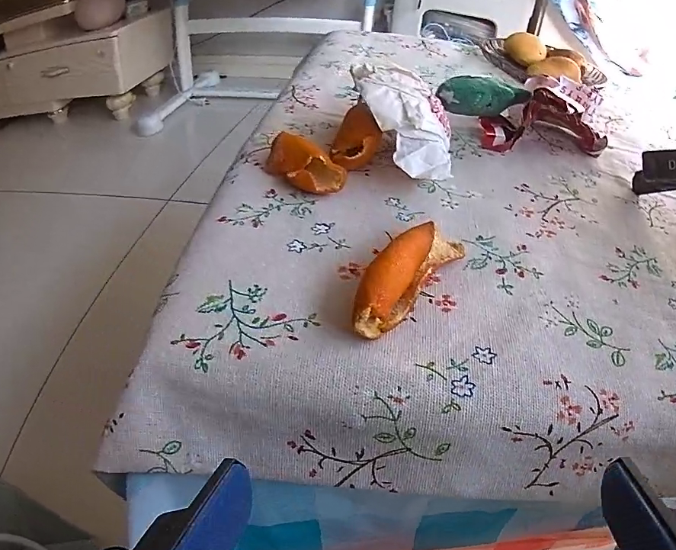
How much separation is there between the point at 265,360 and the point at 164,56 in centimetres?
151.9

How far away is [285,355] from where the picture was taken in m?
0.171

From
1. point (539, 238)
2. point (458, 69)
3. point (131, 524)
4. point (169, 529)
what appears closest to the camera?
point (169, 529)

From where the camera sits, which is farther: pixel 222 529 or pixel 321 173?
pixel 321 173

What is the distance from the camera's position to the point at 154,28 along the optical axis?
1.252m

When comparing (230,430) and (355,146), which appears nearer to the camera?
(230,430)

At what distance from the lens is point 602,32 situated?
0.942 metres

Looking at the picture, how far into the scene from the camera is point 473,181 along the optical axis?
0.276 metres

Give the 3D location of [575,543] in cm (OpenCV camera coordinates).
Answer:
(18.7, 21.7, 30.0)

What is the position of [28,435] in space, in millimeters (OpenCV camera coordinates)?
(-495, 221, 586)

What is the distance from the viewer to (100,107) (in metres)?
1.428

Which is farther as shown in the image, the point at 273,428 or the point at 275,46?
the point at 275,46

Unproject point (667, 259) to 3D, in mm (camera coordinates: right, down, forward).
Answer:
(194, -15, 231)

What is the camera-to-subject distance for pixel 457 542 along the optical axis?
247mm

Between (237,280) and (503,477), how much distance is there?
0.452 feet

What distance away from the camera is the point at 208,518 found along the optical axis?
8.8 centimetres

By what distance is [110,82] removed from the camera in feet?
4.063

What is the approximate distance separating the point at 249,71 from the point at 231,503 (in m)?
1.638

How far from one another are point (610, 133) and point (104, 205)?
1.019m

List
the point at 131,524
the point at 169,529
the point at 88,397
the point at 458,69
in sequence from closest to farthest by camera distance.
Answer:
the point at 169,529 < the point at 131,524 < the point at 458,69 < the point at 88,397

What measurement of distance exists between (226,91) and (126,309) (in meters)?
0.922

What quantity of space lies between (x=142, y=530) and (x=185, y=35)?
147.4 cm

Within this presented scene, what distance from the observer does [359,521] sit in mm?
223
